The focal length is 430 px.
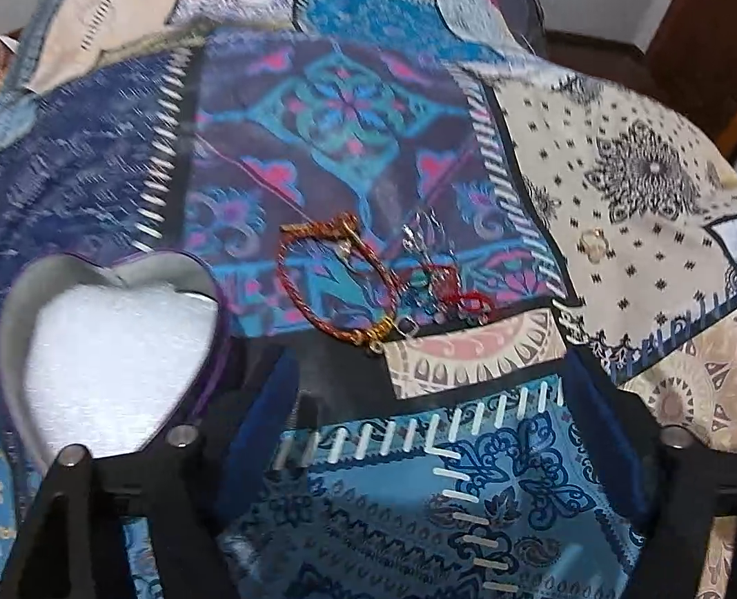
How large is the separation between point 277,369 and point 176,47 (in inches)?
10.38

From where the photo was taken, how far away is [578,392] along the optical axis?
0.100m

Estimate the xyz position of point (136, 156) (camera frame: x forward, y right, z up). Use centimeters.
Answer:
(20.5, -13.4, 7.4)

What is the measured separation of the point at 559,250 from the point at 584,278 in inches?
0.88

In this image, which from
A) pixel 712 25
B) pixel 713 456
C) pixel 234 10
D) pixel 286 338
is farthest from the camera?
pixel 712 25

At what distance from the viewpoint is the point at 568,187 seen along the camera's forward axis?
0.817 ft

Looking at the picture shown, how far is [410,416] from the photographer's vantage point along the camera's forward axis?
0.164 metres

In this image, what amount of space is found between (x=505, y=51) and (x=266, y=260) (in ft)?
1.595

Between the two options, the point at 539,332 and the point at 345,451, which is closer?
the point at 345,451

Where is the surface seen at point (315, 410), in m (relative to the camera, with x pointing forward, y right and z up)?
(0.158, -0.021, -0.043)

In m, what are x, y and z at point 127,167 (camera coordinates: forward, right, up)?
(0.202, -0.138, 0.067)

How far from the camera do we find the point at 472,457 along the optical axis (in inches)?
6.18

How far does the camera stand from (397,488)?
0.480ft

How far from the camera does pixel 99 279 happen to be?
0.491 ft

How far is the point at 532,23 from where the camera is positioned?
3.774 feet

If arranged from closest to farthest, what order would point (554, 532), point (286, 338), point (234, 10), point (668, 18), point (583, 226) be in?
point (554, 532) → point (286, 338) → point (583, 226) → point (234, 10) → point (668, 18)

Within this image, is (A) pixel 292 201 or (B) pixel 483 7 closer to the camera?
(A) pixel 292 201

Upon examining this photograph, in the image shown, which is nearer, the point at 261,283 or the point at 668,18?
the point at 261,283

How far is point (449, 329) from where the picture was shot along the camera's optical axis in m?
0.189

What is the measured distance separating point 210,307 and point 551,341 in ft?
0.488

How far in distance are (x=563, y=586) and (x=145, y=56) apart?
375 mm

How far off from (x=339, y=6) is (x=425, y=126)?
37.2 centimetres

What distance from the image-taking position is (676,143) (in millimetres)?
258
